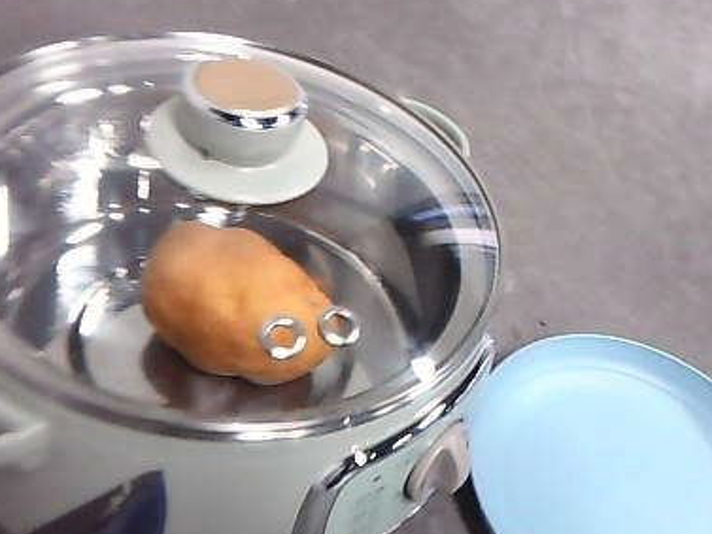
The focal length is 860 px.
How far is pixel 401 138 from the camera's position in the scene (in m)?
0.448

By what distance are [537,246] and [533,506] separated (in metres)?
0.226

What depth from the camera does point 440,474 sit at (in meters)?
0.359

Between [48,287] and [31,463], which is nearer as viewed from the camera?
[31,463]

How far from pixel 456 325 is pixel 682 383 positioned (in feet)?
0.752

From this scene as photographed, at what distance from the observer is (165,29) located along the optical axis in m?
0.718

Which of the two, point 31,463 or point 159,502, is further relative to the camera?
point 31,463

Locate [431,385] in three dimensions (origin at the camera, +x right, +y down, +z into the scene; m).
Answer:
(0.029, 0.047, 0.333)

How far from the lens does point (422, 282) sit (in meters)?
0.435

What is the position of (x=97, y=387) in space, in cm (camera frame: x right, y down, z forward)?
(-8.6, 4.1, 29.9)

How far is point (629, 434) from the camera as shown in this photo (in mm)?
494

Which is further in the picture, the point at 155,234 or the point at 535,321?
the point at 535,321

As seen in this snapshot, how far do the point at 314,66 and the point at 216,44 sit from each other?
4.9 centimetres

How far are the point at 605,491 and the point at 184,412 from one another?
26.7cm

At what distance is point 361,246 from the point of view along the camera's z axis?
1.553 ft

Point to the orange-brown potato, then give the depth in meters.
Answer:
(227, 302), 0.385 meters

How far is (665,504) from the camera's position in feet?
1.514

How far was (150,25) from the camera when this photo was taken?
0.719 metres
